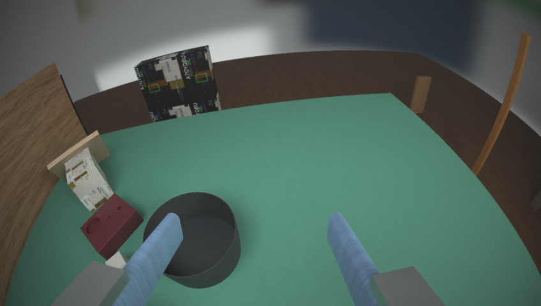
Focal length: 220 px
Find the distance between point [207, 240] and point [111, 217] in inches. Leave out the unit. 7
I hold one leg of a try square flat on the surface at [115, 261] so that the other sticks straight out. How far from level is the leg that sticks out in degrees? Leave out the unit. 90
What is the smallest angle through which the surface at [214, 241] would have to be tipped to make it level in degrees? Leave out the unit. 0
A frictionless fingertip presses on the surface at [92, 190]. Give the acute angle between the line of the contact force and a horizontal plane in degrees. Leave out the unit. 0
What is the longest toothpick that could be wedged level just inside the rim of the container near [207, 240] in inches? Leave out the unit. 5
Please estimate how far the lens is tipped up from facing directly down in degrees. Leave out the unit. 51
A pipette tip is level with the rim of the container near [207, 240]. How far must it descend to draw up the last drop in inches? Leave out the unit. 2
